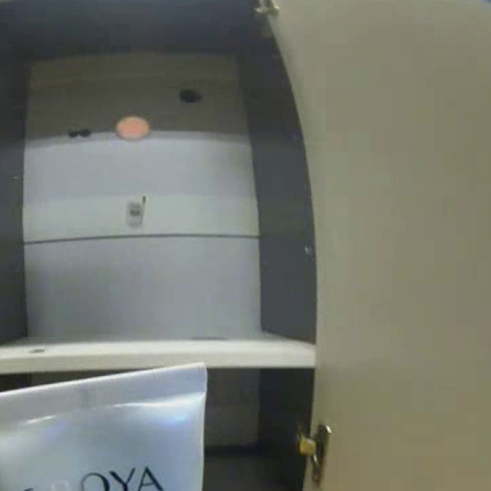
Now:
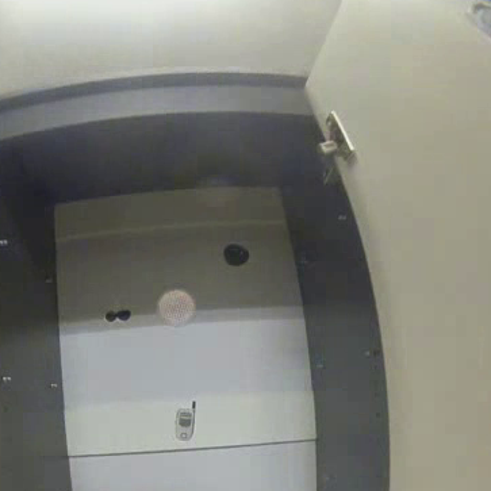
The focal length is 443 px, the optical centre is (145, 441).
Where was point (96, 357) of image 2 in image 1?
[56, 164]
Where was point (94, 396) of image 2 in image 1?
[51, 194]
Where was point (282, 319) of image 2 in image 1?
[229, 141]
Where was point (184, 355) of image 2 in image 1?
[137, 163]
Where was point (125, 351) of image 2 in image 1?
[83, 159]
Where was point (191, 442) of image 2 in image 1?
[140, 230]
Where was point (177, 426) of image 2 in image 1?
[128, 216]
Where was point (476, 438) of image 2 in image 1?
[369, 136]
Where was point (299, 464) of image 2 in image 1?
[241, 258]
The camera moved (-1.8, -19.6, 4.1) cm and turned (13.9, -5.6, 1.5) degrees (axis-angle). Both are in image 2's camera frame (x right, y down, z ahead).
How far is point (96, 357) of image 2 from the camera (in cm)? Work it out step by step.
In image 1: (56, 164)
Lens distortion: too large to triangulate
Depth by eye ≈ 60.4 cm
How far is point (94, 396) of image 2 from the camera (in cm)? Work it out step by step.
In image 1: (51, 194)
Lens distortion: too large to triangulate
Depth by eye ≈ 60.4 cm
